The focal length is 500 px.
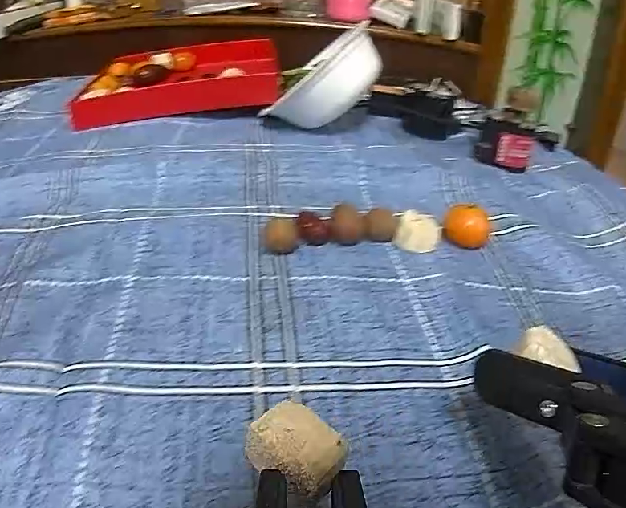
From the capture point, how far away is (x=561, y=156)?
1.754ft

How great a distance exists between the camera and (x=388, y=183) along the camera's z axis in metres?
0.396

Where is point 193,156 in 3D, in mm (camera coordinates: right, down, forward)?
(-105, -90, 430)

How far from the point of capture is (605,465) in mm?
86

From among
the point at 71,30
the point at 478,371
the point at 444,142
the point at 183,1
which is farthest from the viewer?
the point at 183,1

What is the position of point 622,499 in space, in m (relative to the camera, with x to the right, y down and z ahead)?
(0.066, 0.047, 0.079)

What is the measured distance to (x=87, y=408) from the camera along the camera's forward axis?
18.4 centimetres

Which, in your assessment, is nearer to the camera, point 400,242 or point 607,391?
point 607,391

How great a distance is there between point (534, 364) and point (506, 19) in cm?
81.8

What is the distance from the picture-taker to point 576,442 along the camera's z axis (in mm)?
92

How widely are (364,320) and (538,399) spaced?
12.4 centimetres

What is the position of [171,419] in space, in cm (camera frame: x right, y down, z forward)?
(-5.8, 6.5, 18.5)

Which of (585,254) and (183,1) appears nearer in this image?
(585,254)

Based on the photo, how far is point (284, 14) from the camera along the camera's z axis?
2.848 feet

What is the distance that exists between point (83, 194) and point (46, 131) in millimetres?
217

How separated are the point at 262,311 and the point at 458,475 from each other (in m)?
0.127

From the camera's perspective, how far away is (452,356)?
23.2 cm

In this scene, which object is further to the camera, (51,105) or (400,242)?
(51,105)

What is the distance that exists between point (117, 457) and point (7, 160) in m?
0.395

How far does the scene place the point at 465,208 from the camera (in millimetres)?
325

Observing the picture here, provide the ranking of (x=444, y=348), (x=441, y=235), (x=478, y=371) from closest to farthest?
(x=478, y=371) → (x=444, y=348) → (x=441, y=235)

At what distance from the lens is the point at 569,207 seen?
41.0 centimetres

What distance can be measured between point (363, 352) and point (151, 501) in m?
0.119
